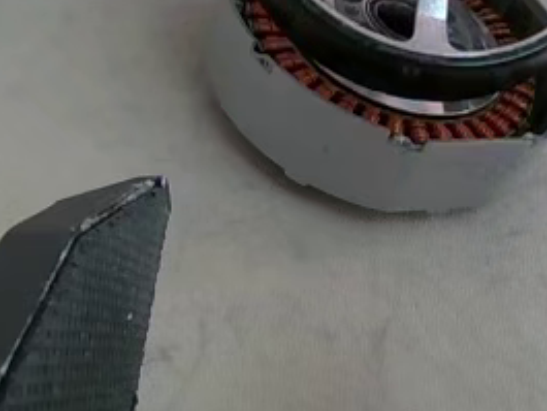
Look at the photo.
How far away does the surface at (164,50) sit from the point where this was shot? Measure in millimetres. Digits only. 198
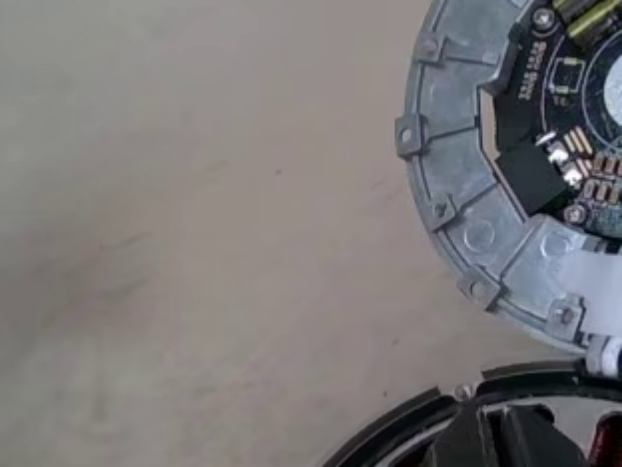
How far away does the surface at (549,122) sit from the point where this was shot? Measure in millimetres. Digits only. 134
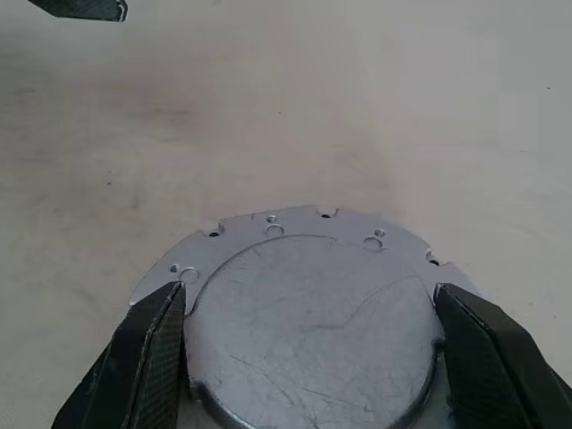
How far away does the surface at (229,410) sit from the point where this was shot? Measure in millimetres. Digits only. 85
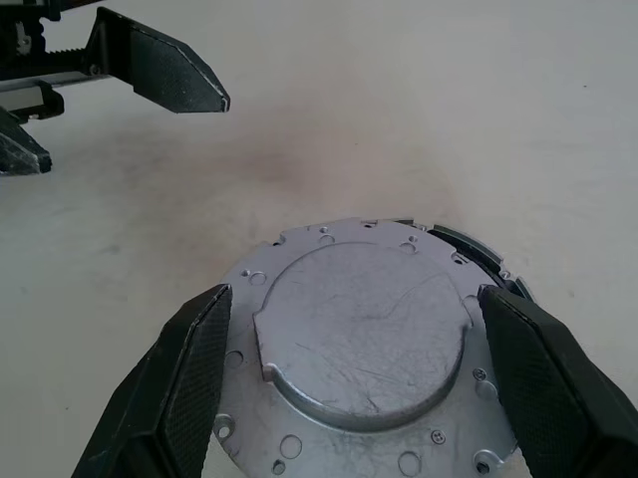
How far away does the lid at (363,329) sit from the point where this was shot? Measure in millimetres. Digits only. 96
